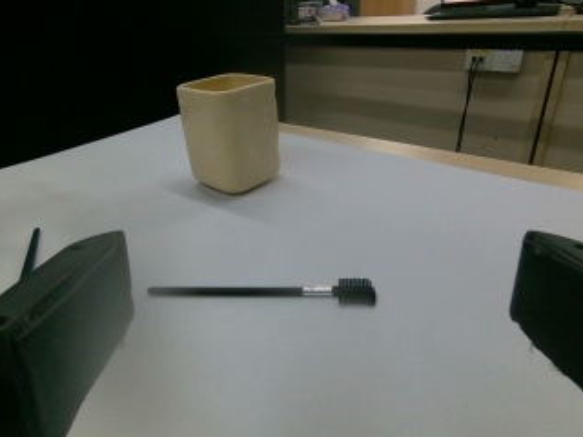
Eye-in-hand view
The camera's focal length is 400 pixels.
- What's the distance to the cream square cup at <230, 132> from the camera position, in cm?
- Approx. 39 centimetres.
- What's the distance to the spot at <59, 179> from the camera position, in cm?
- Approx. 50 centimetres.
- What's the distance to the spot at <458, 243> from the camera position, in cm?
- Approx. 32 centimetres.
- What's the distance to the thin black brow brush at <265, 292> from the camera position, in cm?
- Approx. 28 centimetres.
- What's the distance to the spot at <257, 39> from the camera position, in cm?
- Approx. 125 centimetres.
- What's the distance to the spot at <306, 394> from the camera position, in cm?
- Approx. 21 centimetres.
